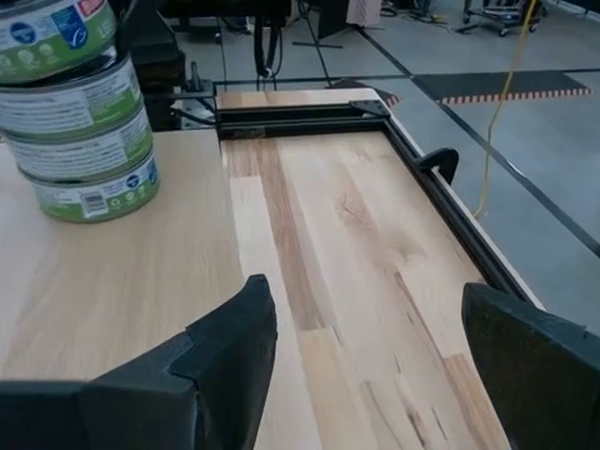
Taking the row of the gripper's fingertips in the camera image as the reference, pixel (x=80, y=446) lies below it.
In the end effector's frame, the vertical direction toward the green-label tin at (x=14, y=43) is up.
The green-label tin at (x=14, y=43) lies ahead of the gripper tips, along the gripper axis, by 12.5 centimetres.
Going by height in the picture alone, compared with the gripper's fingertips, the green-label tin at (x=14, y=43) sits higher.
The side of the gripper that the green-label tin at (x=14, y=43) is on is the left.
